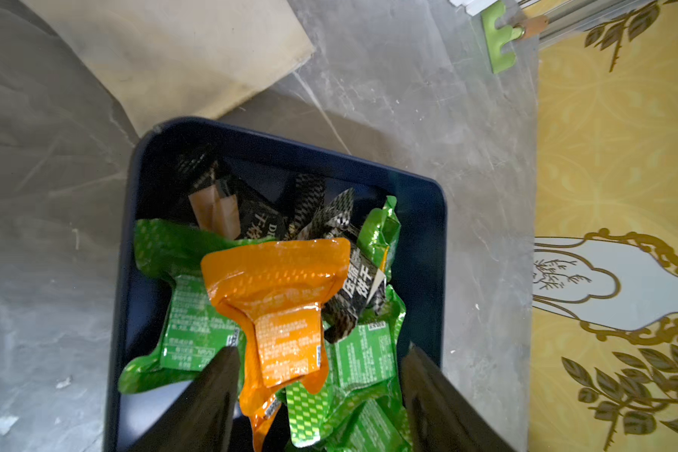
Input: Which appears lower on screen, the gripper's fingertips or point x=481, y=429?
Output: point x=481, y=429
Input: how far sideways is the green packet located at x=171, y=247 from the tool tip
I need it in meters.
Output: left 0.07
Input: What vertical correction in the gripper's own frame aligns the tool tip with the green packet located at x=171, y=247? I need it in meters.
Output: up 0.02
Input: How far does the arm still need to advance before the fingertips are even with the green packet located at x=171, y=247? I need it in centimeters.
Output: 4
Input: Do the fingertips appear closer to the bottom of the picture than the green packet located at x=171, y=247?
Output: yes
